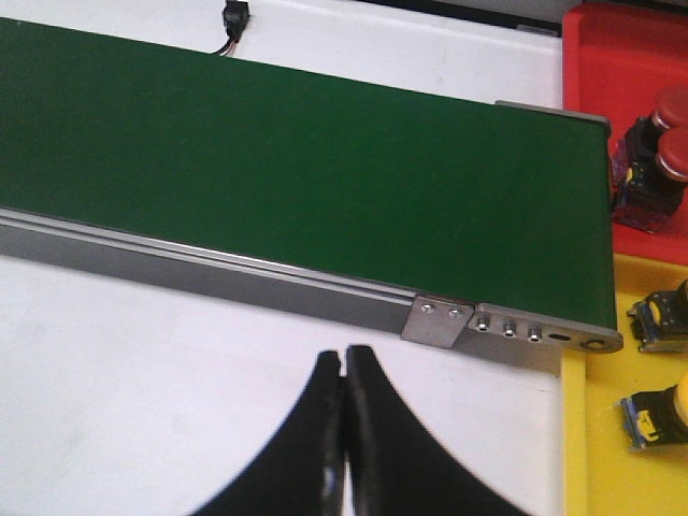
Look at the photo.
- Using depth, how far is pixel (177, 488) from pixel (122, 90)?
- About 25.1 centimetres.
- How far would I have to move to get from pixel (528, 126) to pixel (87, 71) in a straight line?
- About 29.7 centimetres.
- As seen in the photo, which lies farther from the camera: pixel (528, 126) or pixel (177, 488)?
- Pixel (528, 126).
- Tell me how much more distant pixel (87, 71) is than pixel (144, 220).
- About 5.4 centimetres.
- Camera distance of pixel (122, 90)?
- About 35.3 centimetres.
